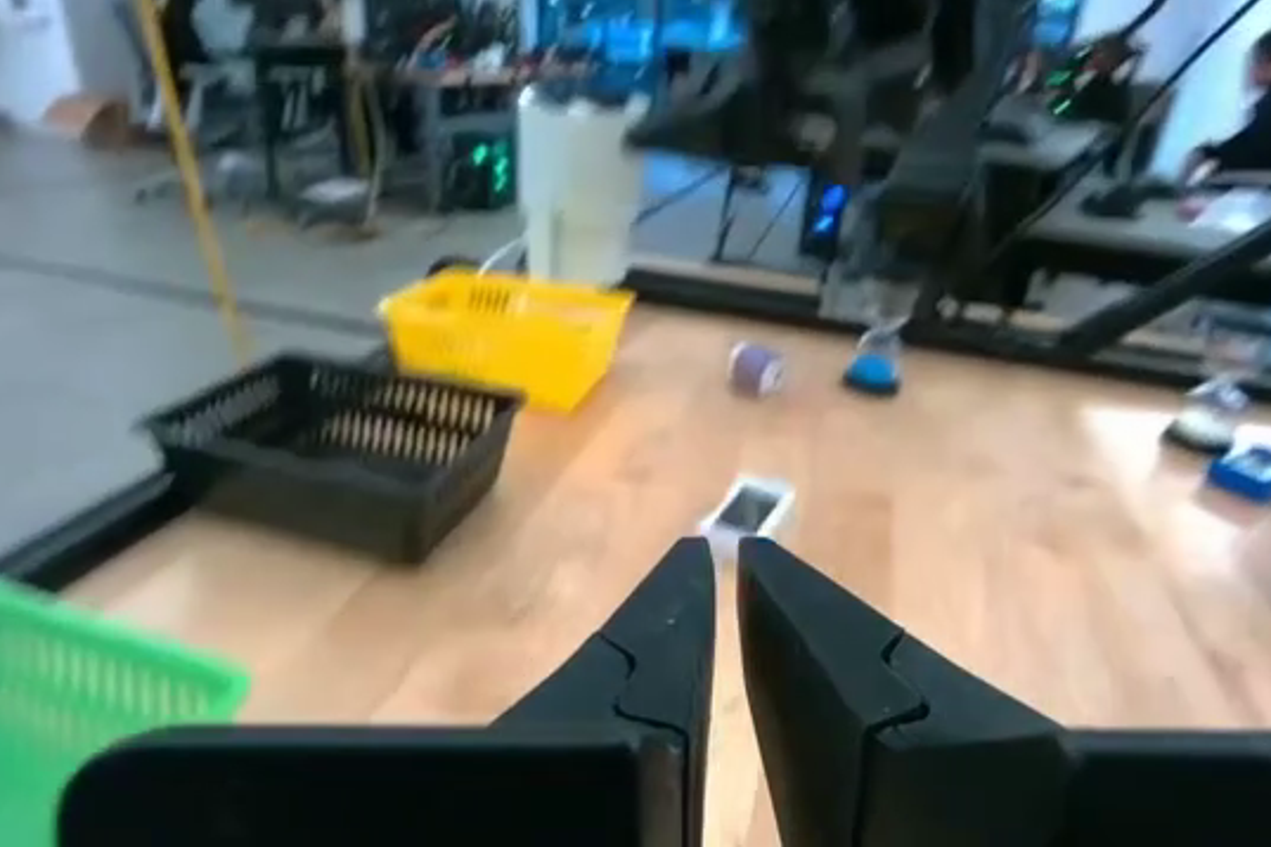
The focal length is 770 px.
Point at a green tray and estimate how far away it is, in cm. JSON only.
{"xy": [24, 682], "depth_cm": 24.0}
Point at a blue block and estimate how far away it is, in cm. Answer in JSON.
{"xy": [1255, 472], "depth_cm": 48.1}
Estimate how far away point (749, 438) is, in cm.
50.7
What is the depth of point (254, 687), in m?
0.29
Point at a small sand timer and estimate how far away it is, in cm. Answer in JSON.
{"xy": [1241, 334], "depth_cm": 50.8}
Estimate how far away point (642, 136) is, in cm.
43.5
